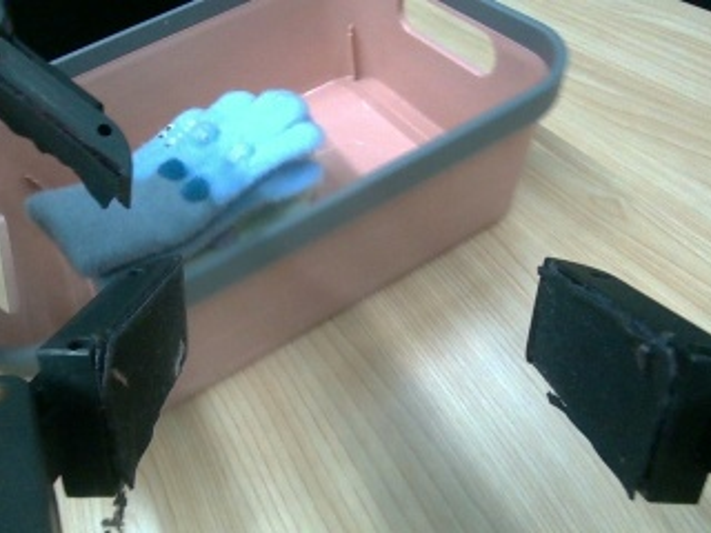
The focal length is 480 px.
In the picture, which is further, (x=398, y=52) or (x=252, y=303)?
(x=398, y=52)

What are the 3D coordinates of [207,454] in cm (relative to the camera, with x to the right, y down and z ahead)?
(-6.6, 8.4, 21.0)

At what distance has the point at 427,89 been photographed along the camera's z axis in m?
0.308

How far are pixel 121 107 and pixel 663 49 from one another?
36.2 cm

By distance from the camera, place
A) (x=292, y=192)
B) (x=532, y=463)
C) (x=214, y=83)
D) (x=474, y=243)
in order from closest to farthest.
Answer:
(x=532, y=463), (x=292, y=192), (x=474, y=243), (x=214, y=83)

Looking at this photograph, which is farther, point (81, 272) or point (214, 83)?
point (214, 83)

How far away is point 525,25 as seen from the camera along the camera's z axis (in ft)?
0.729

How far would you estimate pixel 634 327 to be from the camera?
0.072 metres

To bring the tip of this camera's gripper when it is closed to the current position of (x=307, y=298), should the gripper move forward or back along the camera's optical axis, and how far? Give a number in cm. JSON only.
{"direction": "forward", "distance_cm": 10.3}

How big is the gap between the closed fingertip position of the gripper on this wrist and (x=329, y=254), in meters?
0.088

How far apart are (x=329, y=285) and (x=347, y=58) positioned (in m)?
0.205

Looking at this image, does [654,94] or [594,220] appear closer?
[594,220]

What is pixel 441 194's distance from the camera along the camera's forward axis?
0.216m

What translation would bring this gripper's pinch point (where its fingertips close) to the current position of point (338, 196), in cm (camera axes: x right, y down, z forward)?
(-0.4, -3.1, 6.0)

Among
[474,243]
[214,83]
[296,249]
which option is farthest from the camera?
[214,83]

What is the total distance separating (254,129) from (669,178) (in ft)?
0.744

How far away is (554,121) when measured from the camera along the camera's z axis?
1.038ft

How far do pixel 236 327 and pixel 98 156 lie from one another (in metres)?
0.109

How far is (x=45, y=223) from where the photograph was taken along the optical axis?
194 millimetres

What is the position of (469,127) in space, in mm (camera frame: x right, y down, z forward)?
(43, -53, 187)

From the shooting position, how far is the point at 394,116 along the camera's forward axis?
33.0 cm

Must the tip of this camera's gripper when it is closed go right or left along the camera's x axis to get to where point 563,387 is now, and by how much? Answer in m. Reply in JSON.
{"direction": "right", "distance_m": 0.038}

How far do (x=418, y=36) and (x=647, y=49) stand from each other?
0.171 meters

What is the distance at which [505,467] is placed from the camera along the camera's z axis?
0.198 m

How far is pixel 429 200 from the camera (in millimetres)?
214

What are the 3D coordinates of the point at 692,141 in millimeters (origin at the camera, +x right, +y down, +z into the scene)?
(193, -72, 295)
